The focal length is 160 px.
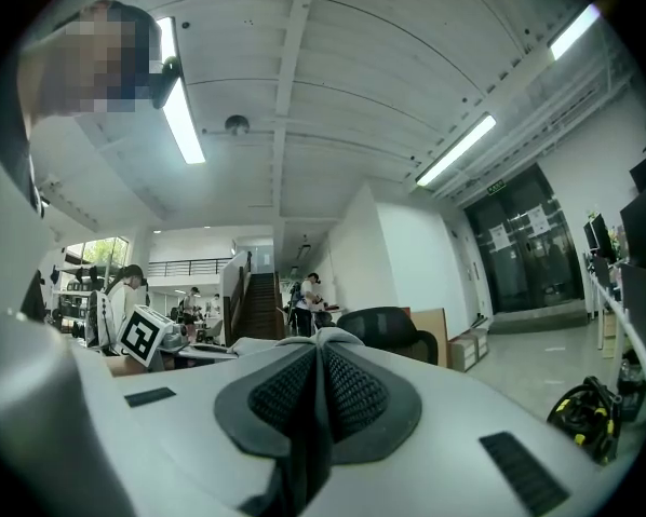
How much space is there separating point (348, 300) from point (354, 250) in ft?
3.281

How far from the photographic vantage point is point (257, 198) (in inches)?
96.95

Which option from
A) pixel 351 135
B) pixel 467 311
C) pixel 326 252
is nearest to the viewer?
pixel 351 135

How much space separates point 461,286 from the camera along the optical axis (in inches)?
85.64

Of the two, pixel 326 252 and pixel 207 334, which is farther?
pixel 326 252

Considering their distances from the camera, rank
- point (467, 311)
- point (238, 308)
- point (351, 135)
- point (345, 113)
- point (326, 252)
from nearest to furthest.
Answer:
point (345, 113)
point (351, 135)
point (467, 311)
point (326, 252)
point (238, 308)

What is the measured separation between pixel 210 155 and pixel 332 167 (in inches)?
61.39

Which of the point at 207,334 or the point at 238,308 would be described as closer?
the point at 207,334

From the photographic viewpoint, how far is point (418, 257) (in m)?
2.067

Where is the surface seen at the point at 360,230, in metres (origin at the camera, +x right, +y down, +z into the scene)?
(0.599, -0.453, 2.566)

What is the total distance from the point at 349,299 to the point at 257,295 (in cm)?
408.6

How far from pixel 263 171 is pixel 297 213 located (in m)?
1.069

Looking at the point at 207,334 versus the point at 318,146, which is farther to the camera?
the point at 207,334

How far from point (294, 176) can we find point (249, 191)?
2.455 ft

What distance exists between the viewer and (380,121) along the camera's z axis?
1424mm

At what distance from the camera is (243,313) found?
208.14 inches

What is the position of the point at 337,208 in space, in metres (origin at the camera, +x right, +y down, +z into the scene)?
(0.284, -0.971, 3.098)

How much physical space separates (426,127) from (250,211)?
2.873m

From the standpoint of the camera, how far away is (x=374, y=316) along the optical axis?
0.628m

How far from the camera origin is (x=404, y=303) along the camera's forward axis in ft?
5.854

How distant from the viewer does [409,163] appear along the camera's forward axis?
6.755 feet

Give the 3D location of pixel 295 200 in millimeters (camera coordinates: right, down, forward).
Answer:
(-468, -998, 2674)

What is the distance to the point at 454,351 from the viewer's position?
157.8 cm
